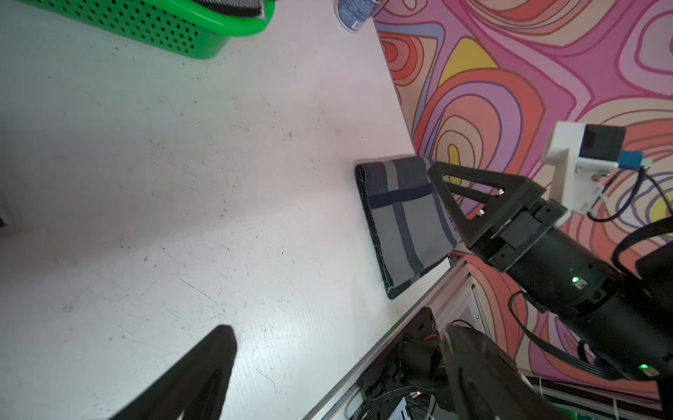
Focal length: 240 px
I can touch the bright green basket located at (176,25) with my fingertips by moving 0.149 m left, 0.131 m up and 0.203 m forward.
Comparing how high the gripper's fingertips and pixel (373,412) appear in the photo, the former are higher.
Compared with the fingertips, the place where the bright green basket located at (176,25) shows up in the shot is higher.
